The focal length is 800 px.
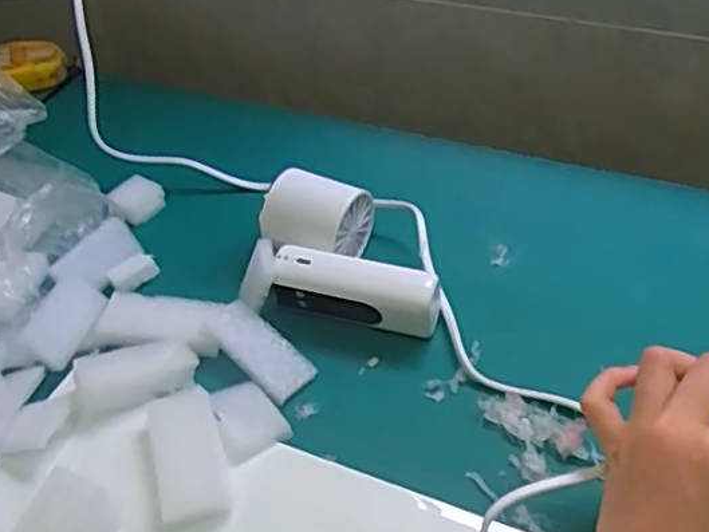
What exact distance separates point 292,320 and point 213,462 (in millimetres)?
102

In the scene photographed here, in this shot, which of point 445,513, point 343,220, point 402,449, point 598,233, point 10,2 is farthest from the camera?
point 10,2

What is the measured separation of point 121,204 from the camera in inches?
21.65

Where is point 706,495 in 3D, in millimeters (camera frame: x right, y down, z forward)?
(132, 86, 303)

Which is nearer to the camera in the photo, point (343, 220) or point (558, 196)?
point (343, 220)

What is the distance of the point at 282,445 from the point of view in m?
0.411

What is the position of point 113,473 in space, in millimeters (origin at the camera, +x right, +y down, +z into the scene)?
(-120, 102, 407)

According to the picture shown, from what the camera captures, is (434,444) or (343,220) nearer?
(434,444)

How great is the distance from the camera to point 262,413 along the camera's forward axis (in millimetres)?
427

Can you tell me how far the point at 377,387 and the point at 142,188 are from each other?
0.766ft

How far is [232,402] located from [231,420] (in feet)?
0.042

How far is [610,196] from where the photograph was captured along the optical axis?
558mm

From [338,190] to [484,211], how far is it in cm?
11.7

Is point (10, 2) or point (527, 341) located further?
point (10, 2)

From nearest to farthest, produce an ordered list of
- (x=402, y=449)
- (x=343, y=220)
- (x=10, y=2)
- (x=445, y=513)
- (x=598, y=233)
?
1. (x=445, y=513)
2. (x=402, y=449)
3. (x=343, y=220)
4. (x=598, y=233)
5. (x=10, y=2)

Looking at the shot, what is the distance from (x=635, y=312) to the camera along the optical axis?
479 mm

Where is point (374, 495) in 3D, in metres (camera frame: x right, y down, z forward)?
(0.010, 0.108, 0.387)

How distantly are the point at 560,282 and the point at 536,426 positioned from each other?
113 millimetres

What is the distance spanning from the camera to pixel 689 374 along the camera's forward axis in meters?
0.336

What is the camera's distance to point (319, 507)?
387mm

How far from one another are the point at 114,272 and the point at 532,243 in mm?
269

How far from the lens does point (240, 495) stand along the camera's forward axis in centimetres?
39.4

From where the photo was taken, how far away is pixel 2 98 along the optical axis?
1.919 feet
